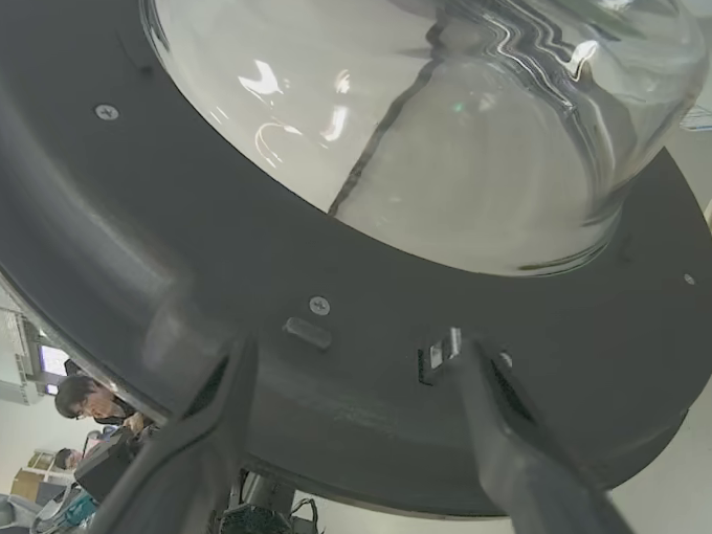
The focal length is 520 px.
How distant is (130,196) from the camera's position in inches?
4.91

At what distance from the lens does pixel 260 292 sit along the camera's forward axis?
12.5 centimetres

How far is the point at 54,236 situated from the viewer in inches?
4.67

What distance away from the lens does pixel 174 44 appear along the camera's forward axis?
0.16 meters

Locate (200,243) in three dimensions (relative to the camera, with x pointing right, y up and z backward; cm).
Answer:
(-3.8, 0.6, -12.6)

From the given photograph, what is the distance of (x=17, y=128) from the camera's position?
123mm

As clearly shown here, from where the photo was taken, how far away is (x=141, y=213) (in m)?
0.12

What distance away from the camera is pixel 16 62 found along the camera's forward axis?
132mm

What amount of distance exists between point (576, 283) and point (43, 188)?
0.528 ft

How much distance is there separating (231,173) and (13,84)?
5.9 centimetres

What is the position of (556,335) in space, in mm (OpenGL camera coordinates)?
(62, -21, -161)

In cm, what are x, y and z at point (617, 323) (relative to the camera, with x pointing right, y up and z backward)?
(8.6, -1.9, -17.1)

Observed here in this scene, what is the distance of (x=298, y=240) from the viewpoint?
140 mm

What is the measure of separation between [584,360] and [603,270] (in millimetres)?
42

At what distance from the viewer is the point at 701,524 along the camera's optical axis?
1.655 ft

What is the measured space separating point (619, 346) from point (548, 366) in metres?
0.03

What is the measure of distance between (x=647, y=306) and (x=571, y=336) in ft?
0.14
